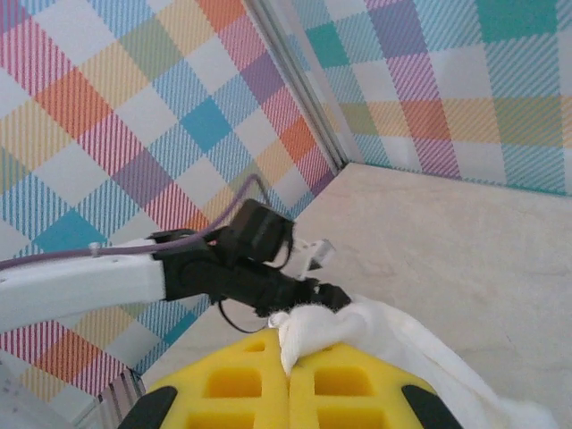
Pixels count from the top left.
What distance separates pixel [272, 87] from the camera? Reply in plain English.
Answer: The scene depth at pixel [272, 87] is 31.9 in.
Say the depth of pixel [183, 220]. Reply in plain English.
Answer: Relative to the camera, pixel [183, 220] sits at a depth of 30.0 in.
What is the distance between the camera and pixel [235, 145]? Reply in plain English.
Answer: Measured from the camera, pixel [235, 145] is 31.2 in away.
Pixel [534, 174] — depth? Reply in plain English.
Answer: Along the camera's viewing axis, pixel [534, 174] is 22.6 in out.
Measure how far pixel [235, 145] and pixel [478, 41] are from each other. Reply in plain English.
Answer: From pixel [235, 145] to pixel [478, 41] it is 19.5 in.
What's the camera depth reading for pixel [110, 222]? Reply in plain English.
Answer: The range from the camera to pixel [110, 222] is 26.7 in.
What is the distance between the camera and pixel [349, 60]? Reply in plain English.
Answer: Pixel [349, 60] has a depth from the camera of 27.2 in.
